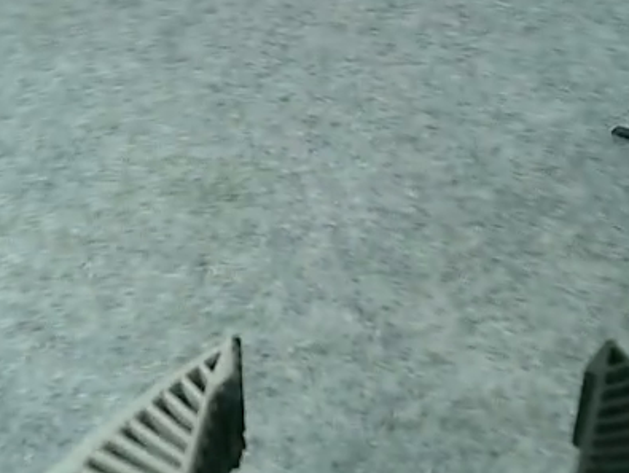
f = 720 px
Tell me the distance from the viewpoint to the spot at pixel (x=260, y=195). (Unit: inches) 11.3 inches.
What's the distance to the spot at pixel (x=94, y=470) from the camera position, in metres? 0.093 metres.
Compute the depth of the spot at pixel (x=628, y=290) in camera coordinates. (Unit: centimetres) 24.6 centimetres.
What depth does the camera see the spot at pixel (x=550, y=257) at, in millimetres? 257 millimetres.
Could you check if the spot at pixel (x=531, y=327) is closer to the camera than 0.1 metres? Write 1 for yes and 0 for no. 0
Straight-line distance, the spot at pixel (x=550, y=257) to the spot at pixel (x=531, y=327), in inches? 1.2 inches.
